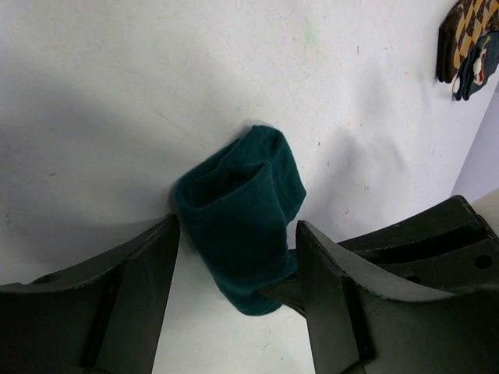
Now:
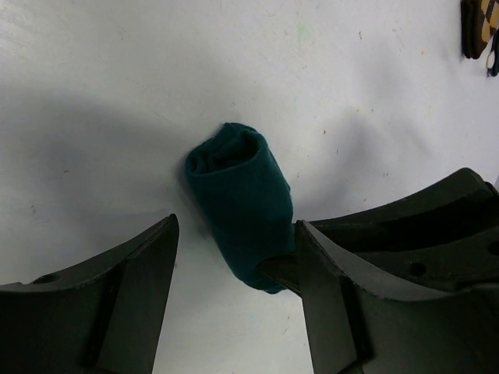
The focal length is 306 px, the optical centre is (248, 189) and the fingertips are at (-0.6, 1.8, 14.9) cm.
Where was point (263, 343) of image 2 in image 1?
[244, 360]
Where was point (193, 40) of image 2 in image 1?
[205, 35]
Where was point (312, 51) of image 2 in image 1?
[315, 61]
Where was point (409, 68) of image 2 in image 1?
[394, 86]
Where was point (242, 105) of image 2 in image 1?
[247, 110]
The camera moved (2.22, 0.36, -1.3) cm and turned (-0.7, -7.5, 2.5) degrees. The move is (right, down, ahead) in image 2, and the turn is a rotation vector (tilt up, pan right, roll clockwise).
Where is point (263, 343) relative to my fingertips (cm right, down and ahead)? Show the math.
Match in image 1: (244, 360)
Lens distortion: small
With the camera's turn undone = (244, 360) rotated by (0.7, 7.5, -2.5) degrees = (292, 356)
Parallax in x = 292 - 263 = 29 px
Pixels from centre = 292 - 248 = 44 px
Depth = (focal length · move right - pixels from centre · move ahead) / parallax = (306 · 2.22 - 44 · (-1.3)) / 29 = (679.32 - (-57.2)) / 29 = 736.52 / 29 = 25.4 cm
Right of the camera = (x - centre x) · depth / focal length = (263 - 248) · 25.4 / 306 = 1.2 cm
Down from the camera = (y - centre y) · depth / focal length = (343 - 189) · 25.4 / 306 = 12.8 cm
From the fingertips = (right, down, depth) - fingertips = (1.2, 12.8, 25.4) - (-0.6, 1.8, 14.9) = (1.8, 11.0, 10.5) cm
Would closing now pinch that exact spot? no
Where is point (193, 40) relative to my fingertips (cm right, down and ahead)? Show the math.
Match in image 1: (205, 35)
Lens distortion: small
With the camera's turn undone = (205, 35) rotated by (0.7, 7.5, -2.5) degrees = (238, 33)
Parallax in x = 238 - 193 = 45 px
Pixels from centre = 238 - 248 = -10 px
Depth = (focal length · move right - pixels from centre · move ahead) / parallax = (306 · 2.22 - (-10) · (-1.3)) / 45 = (679.32 - 13) / 45 = 666.32 / 45 = 14.8 cm
Right of the camera = (x - centre x) · depth / focal length = (193 - 248) · 14.8 / 306 = -2.7 cm
Down from the camera = (y - centre y) · depth / focal length = (40 - 189) · 14.8 / 306 = -7.2 cm
From the fingertips = (right, down, depth) - fingertips = (-2.7, -7.2, 14.8) - (-0.6, 1.8, 14.9) = (-2.1, -9.0, -0.1) cm
Would closing now pinch that exact spot? no
